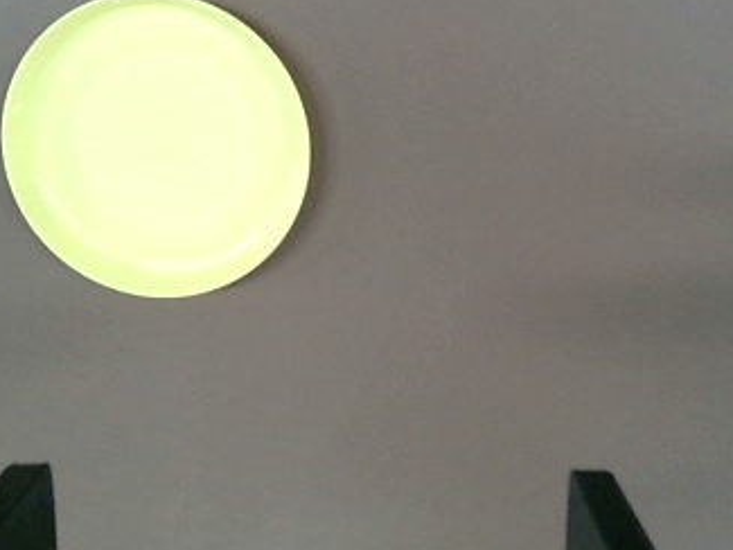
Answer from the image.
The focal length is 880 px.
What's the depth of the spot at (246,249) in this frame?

21.2 inches

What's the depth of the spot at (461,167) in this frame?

20.7 inches

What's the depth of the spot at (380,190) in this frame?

20.9 inches

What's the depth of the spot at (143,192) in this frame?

21.1 inches

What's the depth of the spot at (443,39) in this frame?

19.7 inches

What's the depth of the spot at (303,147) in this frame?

20.3 inches

